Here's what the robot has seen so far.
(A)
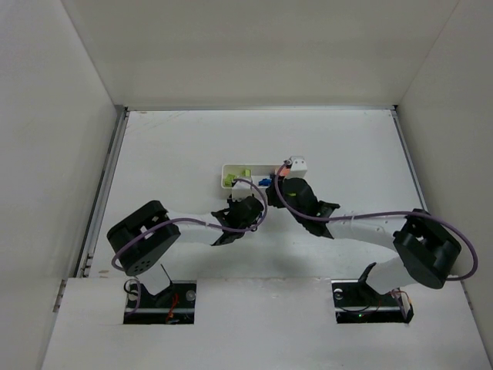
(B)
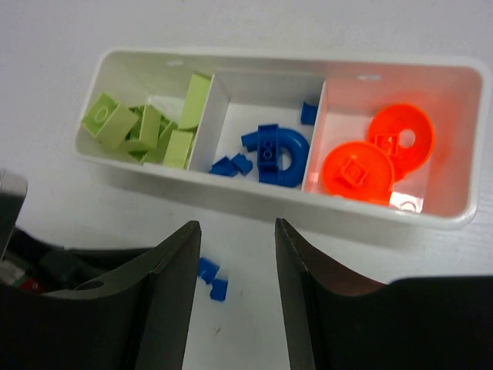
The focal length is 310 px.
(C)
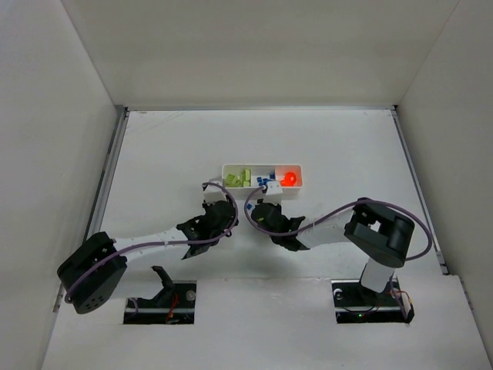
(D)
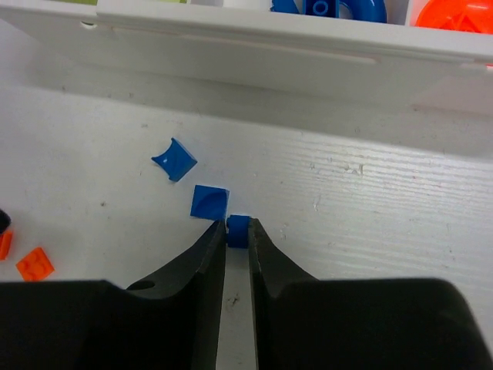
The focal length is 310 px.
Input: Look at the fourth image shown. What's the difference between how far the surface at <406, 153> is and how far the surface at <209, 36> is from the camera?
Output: 0.039 m
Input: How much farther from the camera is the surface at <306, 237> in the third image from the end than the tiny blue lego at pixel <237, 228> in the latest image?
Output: 0.081 m
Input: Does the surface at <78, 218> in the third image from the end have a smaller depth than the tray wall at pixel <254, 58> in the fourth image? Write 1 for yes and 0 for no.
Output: 0
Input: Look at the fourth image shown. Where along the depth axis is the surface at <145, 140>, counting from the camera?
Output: 0.166 m
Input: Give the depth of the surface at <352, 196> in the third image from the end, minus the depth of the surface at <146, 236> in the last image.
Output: 0.049 m
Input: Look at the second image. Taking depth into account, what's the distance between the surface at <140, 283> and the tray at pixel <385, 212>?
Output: 0.132 m
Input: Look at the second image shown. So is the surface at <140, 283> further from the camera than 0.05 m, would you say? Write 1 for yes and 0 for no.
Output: 1
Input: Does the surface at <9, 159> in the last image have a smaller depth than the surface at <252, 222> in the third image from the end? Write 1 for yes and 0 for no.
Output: 1
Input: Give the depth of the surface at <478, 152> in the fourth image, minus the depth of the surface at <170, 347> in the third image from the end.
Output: 0.055 m
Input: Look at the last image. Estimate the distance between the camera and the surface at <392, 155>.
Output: 0.147 m
